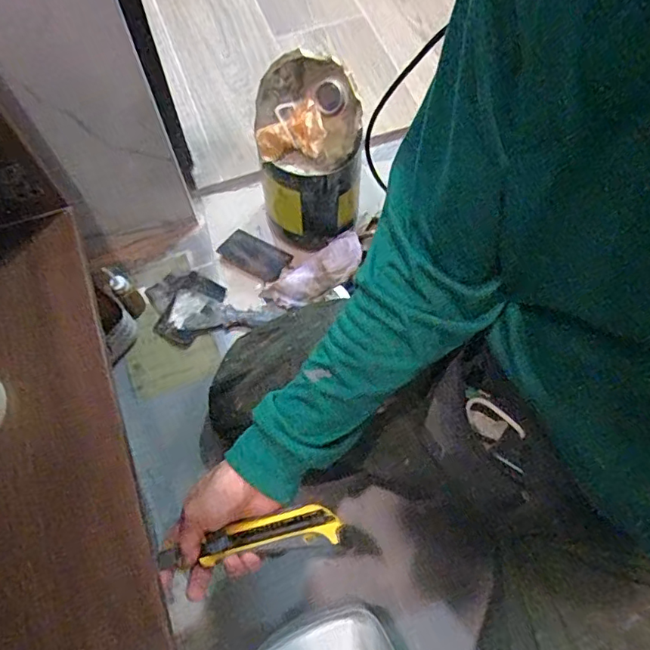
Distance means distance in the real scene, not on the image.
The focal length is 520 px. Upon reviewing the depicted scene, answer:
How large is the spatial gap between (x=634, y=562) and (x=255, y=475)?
0.345m

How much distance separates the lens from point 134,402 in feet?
2.600

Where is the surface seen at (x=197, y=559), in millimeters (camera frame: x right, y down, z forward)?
(-119, 219, 480)

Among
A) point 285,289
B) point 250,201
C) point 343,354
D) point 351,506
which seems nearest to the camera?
point 343,354

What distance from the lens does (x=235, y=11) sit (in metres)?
1.172

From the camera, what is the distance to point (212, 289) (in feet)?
2.869

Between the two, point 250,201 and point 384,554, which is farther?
point 250,201

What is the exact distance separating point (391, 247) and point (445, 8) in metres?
1.027

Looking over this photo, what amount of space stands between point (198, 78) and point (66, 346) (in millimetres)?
636

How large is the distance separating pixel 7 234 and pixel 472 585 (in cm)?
74.1

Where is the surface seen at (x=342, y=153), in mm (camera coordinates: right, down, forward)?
(23, -235, 710)

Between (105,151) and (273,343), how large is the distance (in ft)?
1.285

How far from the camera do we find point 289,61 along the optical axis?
2.266 ft

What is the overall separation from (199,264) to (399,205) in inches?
21.58

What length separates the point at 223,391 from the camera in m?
0.679

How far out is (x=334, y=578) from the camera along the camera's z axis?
0.702m

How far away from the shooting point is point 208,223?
3.056ft

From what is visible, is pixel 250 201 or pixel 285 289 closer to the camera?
pixel 285 289

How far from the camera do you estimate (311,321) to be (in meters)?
0.643

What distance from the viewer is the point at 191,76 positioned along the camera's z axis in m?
1.046

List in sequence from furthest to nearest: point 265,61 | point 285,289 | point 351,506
1. point 265,61
2. point 285,289
3. point 351,506

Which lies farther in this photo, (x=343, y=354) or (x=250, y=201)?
(x=250, y=201)

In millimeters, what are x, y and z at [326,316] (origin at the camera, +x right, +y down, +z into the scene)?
(1, -11, 634)
